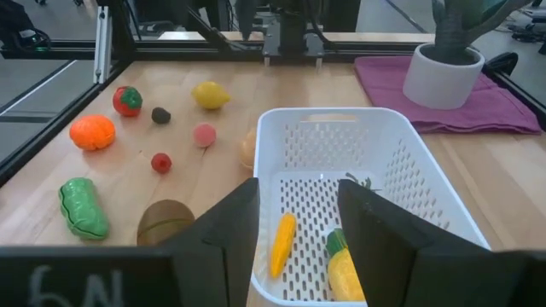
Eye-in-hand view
From where this photo was taken, how far away is the point at (390, 20)?
The depth is 3176 millimetres.

distance camera the point at (306, 30)
Its depth is about 563 millimetres.

Which has the lower depth value, the point at (528, 73) or the point at (499, 182)?
The point at (499, 182) is nearer the lens.

Would you say the point at (458, 37) lies more than 800 millimetres from where the camera is?
Nope

